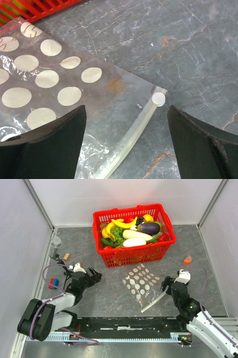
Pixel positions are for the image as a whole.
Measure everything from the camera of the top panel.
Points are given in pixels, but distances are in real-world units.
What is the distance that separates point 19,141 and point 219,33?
0.249 m

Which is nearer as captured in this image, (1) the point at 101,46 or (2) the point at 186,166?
(2) the point at 186,166

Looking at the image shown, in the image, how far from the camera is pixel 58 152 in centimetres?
9.1

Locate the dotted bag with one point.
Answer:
(27, 85)

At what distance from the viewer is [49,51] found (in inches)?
9.73

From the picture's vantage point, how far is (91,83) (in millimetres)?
223

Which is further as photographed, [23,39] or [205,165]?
[23,39]

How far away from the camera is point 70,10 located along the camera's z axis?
0.281 meters

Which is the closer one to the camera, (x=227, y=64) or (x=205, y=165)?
(x=205, y=165)

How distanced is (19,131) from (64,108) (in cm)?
5.1

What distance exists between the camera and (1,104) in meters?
0.189

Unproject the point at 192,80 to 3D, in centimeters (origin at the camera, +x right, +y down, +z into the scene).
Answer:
(9.8, -1.3, 20.7)

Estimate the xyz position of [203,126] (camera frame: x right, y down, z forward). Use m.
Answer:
(0.049, 0.021, 0.090)

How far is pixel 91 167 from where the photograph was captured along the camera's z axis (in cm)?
18.7

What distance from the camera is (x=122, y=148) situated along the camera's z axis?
0.582ft

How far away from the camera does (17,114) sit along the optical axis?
0.185 metres

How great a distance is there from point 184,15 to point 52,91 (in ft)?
0.694

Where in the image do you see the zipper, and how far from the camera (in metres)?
[135, 130], 0.180 metres

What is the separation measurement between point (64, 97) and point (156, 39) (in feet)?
0.492
